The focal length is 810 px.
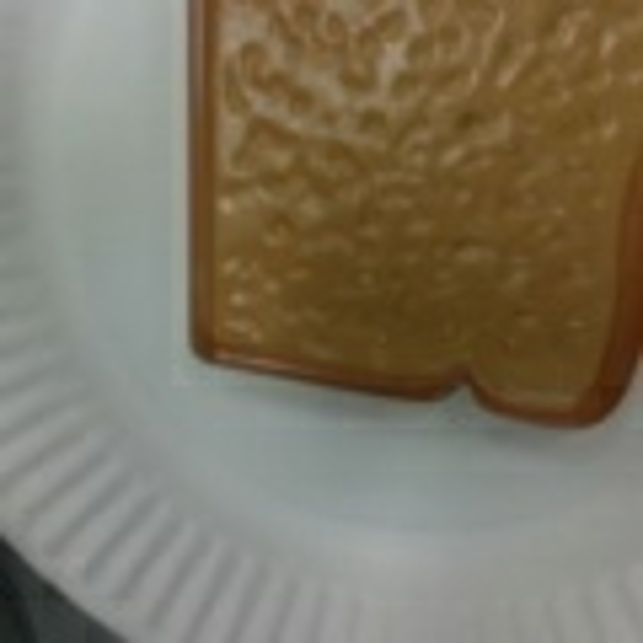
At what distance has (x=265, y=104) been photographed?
0.463 feet

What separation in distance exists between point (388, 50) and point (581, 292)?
0.052 metres

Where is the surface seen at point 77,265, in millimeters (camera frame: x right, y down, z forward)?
(-59, -18, 178)

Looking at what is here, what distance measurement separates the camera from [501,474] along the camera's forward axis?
17.0cm

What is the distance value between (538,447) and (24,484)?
11.2 centimetres

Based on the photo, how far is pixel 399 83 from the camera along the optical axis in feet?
0.441

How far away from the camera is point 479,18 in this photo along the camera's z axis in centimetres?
12.8

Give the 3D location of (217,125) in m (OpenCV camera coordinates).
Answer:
(-0.023, -0.039, 0.144)

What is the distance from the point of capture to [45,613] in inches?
8.56

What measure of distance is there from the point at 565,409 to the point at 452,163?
48mm

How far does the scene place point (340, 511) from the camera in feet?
0.596

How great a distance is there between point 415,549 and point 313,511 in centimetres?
2.4

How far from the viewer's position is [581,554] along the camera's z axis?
0.167m

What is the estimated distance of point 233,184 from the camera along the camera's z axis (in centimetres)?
14.7

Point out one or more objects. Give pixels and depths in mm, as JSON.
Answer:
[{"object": "plate", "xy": [334, 511], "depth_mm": 182}]
